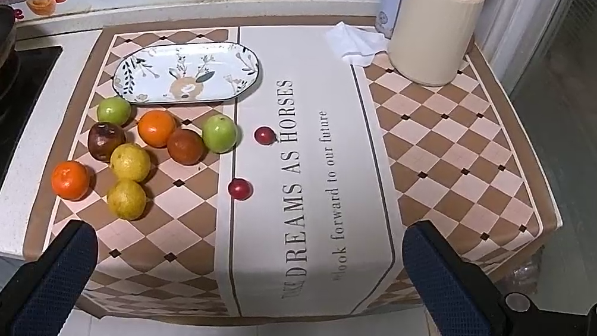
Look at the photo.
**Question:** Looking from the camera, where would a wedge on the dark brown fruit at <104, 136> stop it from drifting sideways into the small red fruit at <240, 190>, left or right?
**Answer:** right

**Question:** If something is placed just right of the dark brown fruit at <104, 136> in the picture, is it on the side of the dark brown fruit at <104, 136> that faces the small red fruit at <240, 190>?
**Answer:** yes

